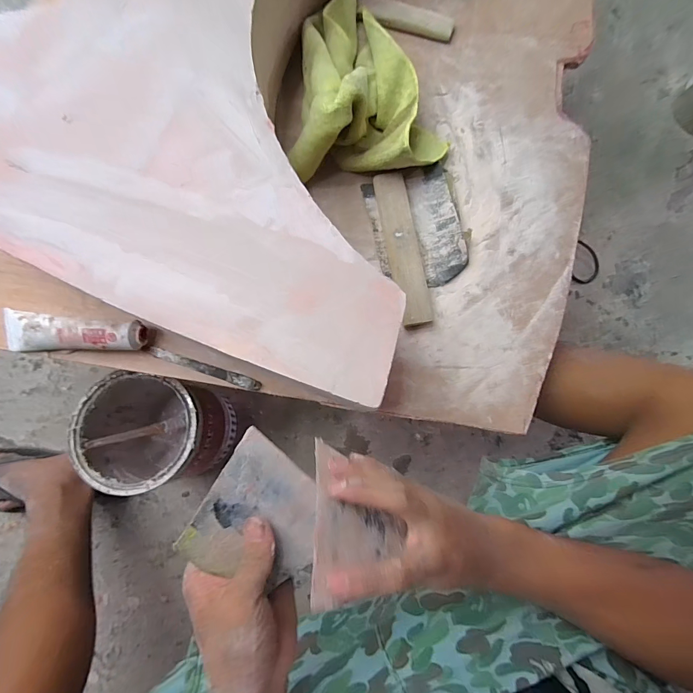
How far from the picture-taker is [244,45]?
34.3 centimetres

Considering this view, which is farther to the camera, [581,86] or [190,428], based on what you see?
[581,86]

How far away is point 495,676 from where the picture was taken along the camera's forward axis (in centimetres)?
29.3

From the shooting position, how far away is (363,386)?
0.295 m

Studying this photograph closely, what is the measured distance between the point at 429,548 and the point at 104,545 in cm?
64.2

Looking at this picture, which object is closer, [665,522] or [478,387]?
[665,522]

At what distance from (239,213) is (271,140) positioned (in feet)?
0.257

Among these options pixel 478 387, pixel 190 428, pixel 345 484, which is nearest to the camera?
pixel 345 484

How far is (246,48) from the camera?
34.2 cm

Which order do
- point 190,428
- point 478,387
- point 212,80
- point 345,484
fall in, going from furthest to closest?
point 190,428 > point 478,387 > point 212,80 > point 345,484

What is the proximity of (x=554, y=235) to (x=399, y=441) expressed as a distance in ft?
1.385

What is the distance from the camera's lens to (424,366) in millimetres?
429

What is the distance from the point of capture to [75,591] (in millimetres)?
474

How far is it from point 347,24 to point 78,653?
888 millimetres

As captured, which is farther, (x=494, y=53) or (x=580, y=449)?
(x=494, y=53)

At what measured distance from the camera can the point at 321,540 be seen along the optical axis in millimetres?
245

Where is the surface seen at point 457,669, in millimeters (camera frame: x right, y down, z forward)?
(95, 277, 304)

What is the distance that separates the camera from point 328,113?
0.389 m

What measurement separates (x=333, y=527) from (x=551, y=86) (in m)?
0.625

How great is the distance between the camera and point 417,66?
50.7 cm

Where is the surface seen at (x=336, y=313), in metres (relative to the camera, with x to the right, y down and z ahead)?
(-0.008, -0.029, 0.307)

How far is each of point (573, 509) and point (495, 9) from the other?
2.229 ft

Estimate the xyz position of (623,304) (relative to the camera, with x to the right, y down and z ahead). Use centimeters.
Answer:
(56.4, -8.5, 72.1)
